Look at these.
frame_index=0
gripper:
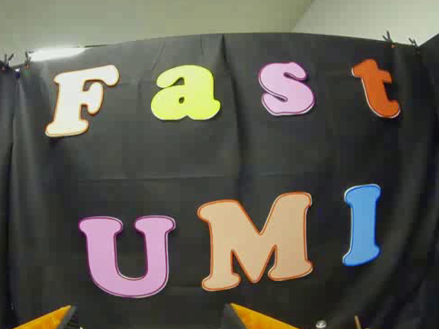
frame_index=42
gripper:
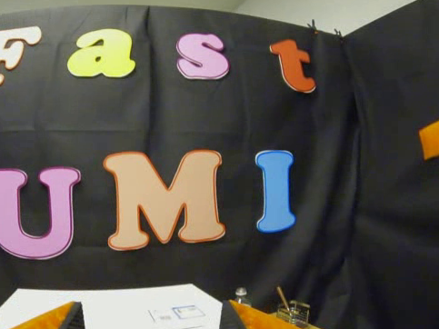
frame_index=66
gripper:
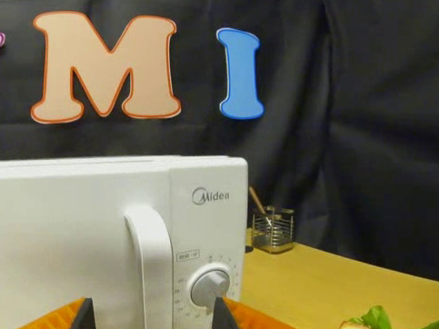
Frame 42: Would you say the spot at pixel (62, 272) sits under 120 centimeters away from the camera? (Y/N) Y
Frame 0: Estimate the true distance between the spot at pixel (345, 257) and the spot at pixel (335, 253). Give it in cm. I get 3.9 centimeters.
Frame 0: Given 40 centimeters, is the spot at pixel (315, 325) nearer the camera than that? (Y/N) N
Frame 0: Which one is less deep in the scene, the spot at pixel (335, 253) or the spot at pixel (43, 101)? The spot at pixel (335, 253) is closer to the camera.
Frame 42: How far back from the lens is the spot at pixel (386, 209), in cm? Approximately 88.4 centimeters.
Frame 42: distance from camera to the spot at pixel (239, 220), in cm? About 85.8 centimeters.
